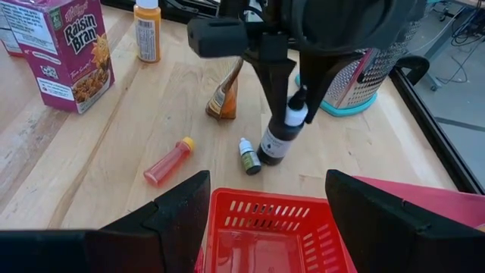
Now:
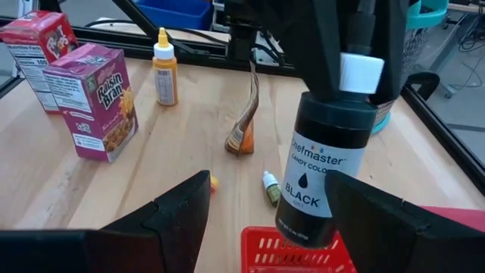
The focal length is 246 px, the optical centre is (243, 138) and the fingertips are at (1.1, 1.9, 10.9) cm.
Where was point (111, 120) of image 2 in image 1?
[81, 67]
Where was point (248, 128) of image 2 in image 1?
[229, 92]
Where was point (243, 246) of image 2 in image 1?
[213, 207]
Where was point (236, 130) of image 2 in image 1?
[219, 93]
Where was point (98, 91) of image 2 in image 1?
[65, 30]
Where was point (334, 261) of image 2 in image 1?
[303, 229]
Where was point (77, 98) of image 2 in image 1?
[40, 35]
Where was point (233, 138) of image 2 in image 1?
[214, 101]
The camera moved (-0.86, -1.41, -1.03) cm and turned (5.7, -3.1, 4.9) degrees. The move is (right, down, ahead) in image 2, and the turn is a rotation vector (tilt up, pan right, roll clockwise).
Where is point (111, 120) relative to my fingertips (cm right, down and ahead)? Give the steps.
Same point in image 1: (81, 67)
Lens distortion: small
With the camera's turn undone = (81, 67) rotated by (-5.7, 3.1, -4.9) degrees = (98, 107)
Shift in x = 98 - 111 = -13 px
Pixels from centre = 98 - 243 = -145 px
Depth = (focal length · move right - pixels from centre · move ahead) / shift = (246 · (-0.86) - (-145) · (-1.03)) / (-13) = (-211.56 - 149.35) / (-13) = -360.91 / (-13) = 27.8 cm
Right of the camera ≈ -15.1 cm
Down from the camera ≈ -2.0 cm
Offset = (right, down, depth) - fingertips = (-15.1, -2.0, 27.8) - (1.1, 1.9, 10.9) = (-16.2, -3.9, 16.9) cm
Is that point where the fingertips would close? no
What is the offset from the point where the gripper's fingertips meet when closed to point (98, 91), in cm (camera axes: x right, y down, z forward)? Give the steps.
Same point in image 1: (65, 30)
Lens distortion: small
With the camera's turn undone = (65, 30) rotated by (-5.7, 3.1, -4.9) degrees = (83, 75)
Shift in y = 75 - 91 = -16 px
Pixels from centre = 75 - 138 = -63 px
Depth = (focal length · move down - pixels from centre · move ahead) / shift = (246 · (-1.41) - (-63) · (-1.03)) / (-16) = (-346.86 - 64.89) / (-16) = -411.75 / (-16) = 25.7 cm
Right of the camera ≈ -15.3 cm
Down from the camera ≈ -5.0 cm
Offset = (right, down, depth) - fingertips = (-15.3, -5.0, 25.7) - (1.1, 1.9, 10.9) = (-16.4, -6.9, 14.8) cm
Is that point where the fingertips would close? no
